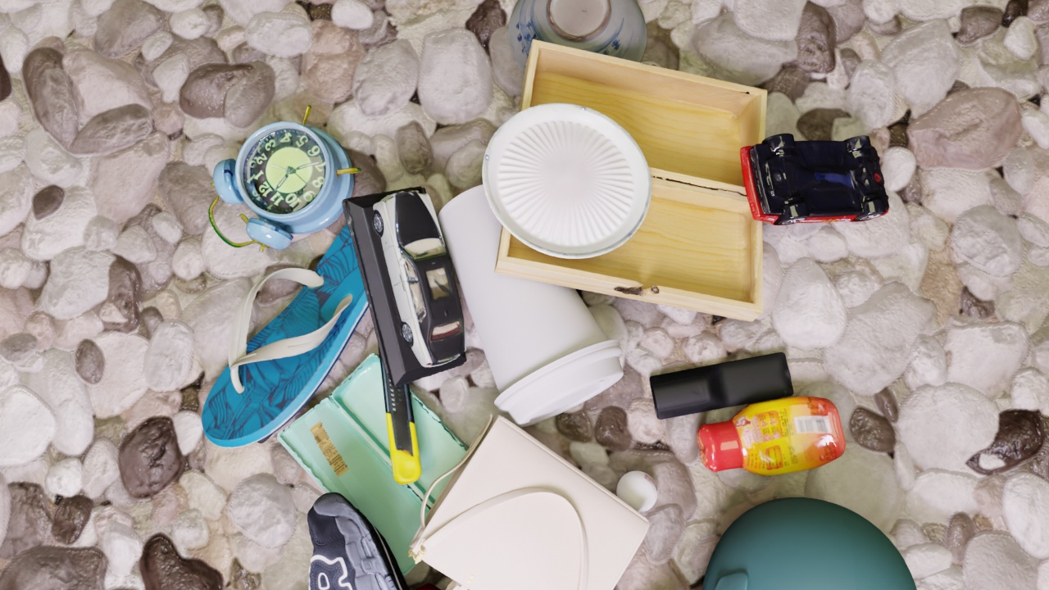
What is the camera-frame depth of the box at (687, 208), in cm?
72.9
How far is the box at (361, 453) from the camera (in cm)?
75.3
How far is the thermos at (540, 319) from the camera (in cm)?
73.6
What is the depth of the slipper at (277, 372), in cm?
75.2
